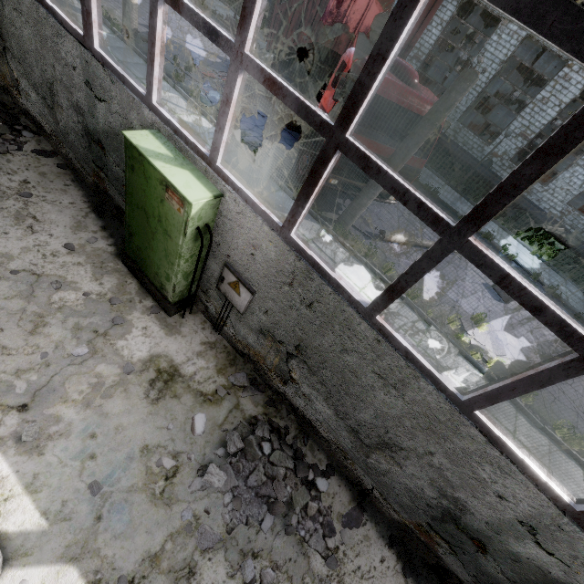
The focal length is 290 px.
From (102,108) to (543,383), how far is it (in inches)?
254

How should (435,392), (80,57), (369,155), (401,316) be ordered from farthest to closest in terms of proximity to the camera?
(401,316) > (80,57) > (435,392) > (369,155)

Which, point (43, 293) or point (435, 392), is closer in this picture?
point (435, 392)

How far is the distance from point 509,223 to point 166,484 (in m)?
21.2

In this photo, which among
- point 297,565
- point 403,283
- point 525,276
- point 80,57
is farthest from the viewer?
point 525,276

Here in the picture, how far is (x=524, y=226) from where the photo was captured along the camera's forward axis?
57.7 ft

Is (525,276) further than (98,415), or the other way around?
(525,276)

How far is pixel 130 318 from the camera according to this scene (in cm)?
479

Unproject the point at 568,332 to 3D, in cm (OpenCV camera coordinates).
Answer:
(203, 30, 214)

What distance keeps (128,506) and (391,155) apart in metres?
8.59

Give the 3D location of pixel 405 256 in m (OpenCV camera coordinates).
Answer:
(3.87, -1.20, 9.95)

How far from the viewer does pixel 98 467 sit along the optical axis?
357cm

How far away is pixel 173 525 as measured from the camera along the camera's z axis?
11.6 feet

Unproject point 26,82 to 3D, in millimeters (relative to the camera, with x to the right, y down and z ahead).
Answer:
(-5181, -4079, 5688)

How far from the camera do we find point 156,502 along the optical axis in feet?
11.8

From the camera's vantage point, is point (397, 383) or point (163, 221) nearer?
point (397, 383)

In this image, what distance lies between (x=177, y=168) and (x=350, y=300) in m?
2.63

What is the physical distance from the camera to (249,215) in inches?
140

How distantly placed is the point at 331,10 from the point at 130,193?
27.7ft

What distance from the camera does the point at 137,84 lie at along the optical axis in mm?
3918

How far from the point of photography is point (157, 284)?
4871mm

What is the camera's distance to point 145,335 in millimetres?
4730

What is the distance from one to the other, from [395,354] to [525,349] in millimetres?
9265
